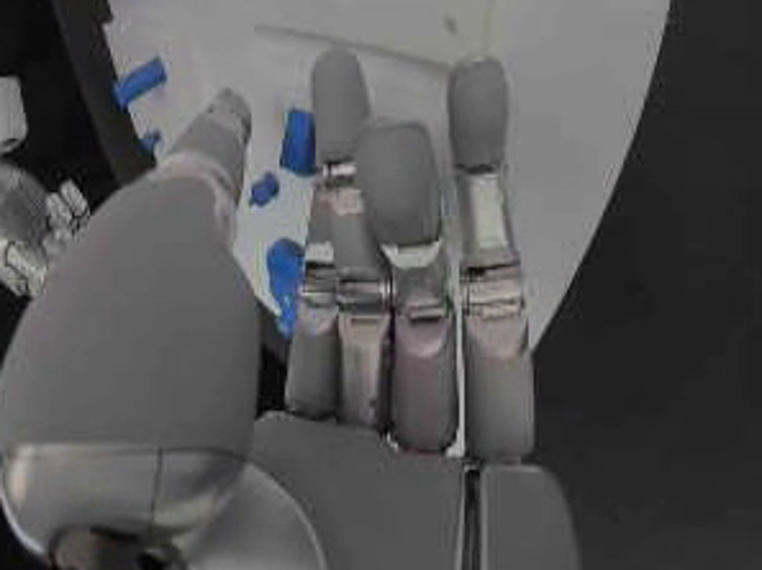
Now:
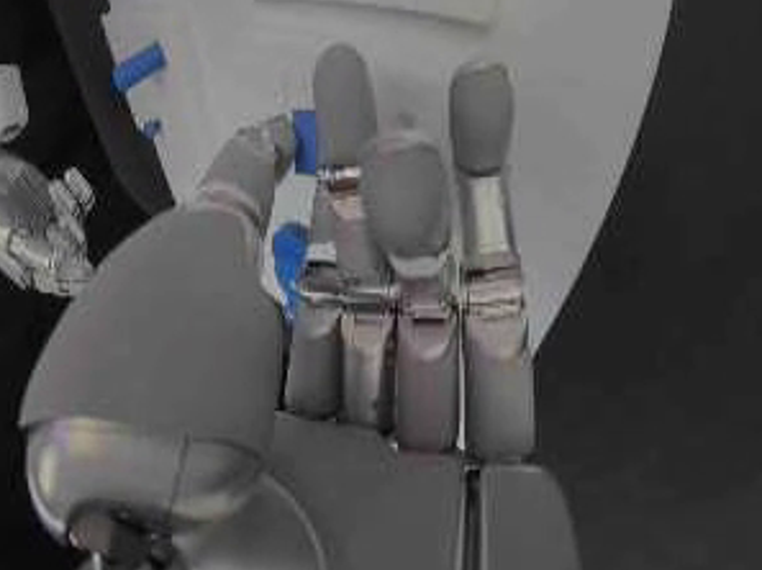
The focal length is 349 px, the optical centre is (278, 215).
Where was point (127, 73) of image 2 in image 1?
[128, 85]
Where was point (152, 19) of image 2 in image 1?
[154, 34]
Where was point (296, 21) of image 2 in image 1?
[293, 51]
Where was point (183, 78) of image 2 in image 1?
[183, 94]
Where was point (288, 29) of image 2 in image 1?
[285, 57]
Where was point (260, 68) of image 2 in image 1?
[258, 91]
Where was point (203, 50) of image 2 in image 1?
[203, 69]
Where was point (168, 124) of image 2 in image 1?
[167, 136]
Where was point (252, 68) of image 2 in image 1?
[250, 90]
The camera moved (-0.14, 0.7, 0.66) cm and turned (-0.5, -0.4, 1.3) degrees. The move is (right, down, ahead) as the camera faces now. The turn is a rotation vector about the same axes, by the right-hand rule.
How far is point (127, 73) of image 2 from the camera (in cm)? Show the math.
Same point in image 1: (128, 85)
Lens distortion: too large to triangulate
Estimated depth ≈ 21.9 cm
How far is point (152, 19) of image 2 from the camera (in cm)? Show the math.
Same point in image 1: (154, 34)
Lens distortion: too large to triangulate
Estimated depth ≈ 23.5 cm
